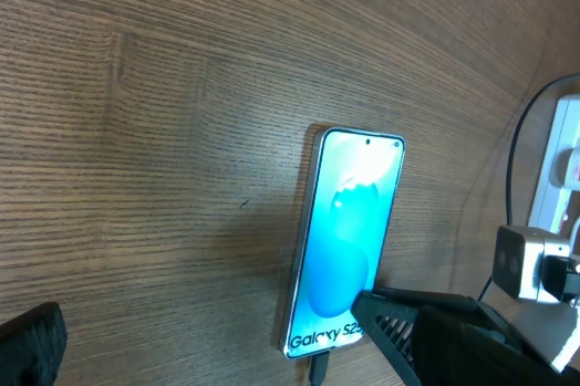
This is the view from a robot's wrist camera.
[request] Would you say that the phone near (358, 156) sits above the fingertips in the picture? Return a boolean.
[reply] true
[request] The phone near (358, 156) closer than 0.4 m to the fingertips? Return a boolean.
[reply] true
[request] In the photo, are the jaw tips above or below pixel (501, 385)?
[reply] above
